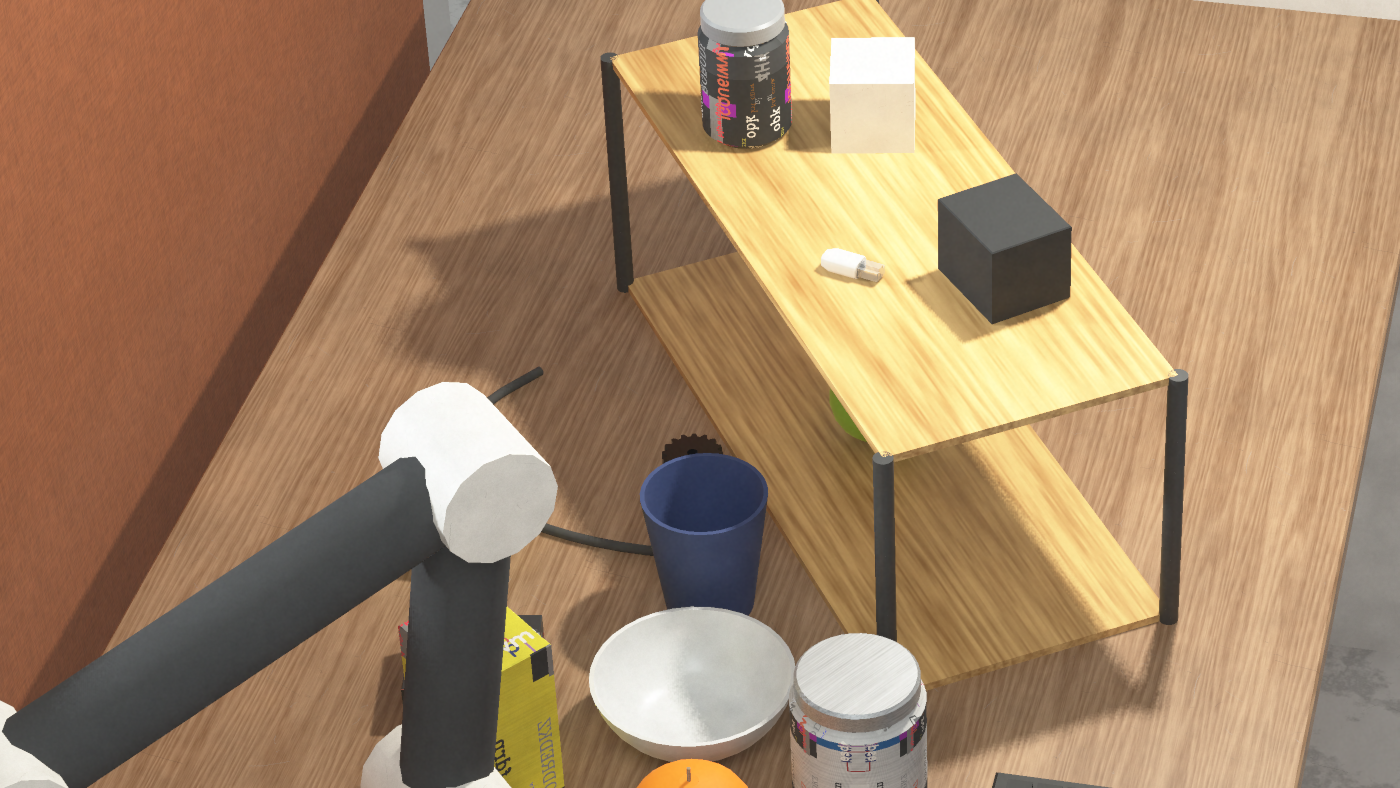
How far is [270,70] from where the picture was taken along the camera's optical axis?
3.016 metres

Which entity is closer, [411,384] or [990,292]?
[990,292]

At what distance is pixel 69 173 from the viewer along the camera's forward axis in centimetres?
264.9

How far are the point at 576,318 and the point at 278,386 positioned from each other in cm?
22.7

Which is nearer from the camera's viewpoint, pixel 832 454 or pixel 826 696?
pixel 826 696

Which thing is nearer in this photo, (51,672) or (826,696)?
(826,696)

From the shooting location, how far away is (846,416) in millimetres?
2669

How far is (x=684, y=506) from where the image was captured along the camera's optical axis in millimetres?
2569

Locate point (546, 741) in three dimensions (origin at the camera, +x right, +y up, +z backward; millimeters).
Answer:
(-97, -219, -2407)

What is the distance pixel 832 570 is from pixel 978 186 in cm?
28.8

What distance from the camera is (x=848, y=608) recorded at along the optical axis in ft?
8.399

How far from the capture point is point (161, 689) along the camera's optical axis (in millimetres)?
2094

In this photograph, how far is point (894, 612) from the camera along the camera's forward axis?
96.12 inches

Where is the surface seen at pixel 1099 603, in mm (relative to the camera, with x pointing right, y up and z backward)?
(267, -140, -2552)

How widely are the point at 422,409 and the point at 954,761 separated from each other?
0.484 metres

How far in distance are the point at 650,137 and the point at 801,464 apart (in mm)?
439

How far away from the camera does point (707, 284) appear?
285.6 centimetres
